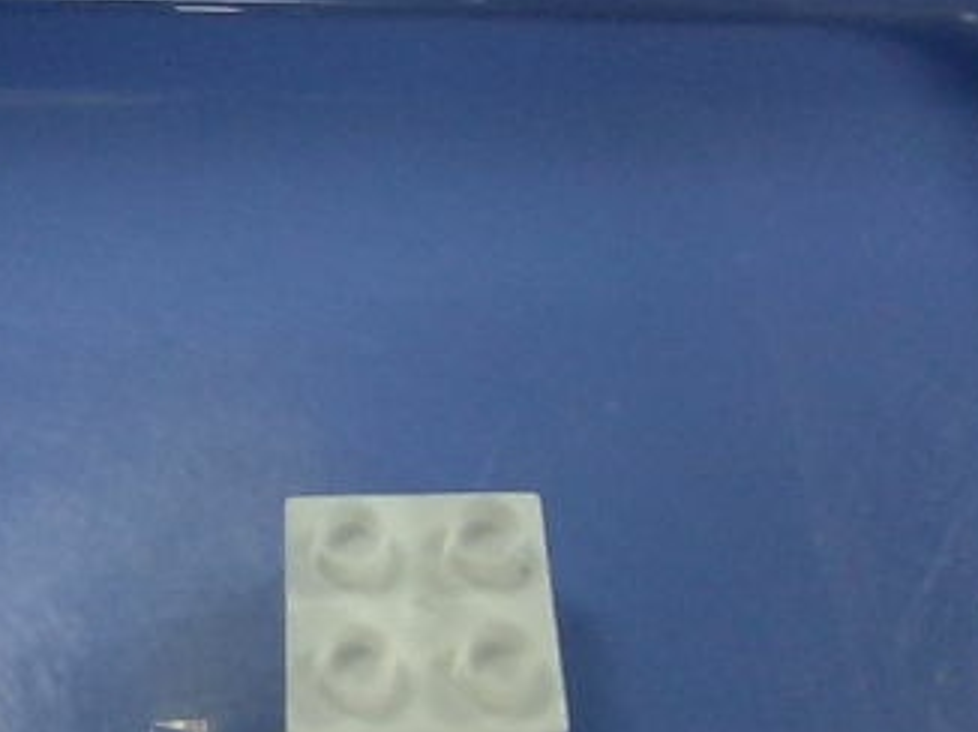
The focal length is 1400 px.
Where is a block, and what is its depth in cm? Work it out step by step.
Location: (424, 631)
Opposite edges: (286, 622), (553, 622)
Apparent span = 553 - 286 = 267 px
Actual span ≈ 3.1 cm
Depth = focal length × actual span / apparent span = 1400 × 3.1 / 267 = 16.3 cm
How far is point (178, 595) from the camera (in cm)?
18.9
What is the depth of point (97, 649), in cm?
18.4
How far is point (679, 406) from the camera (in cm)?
20.6
